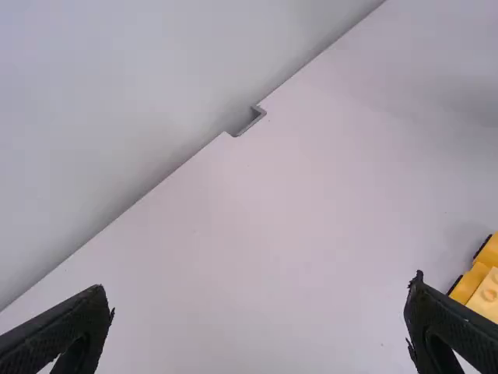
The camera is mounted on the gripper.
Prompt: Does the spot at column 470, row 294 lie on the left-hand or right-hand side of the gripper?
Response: right

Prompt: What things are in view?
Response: A white table with a notch in its edge, a pale wall, two black gripper fingers and part of a yellow-orange object with black parts at the right edge.

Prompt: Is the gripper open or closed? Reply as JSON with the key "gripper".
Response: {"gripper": "open"}

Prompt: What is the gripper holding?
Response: The gripper doesn't appear to be holding anything.

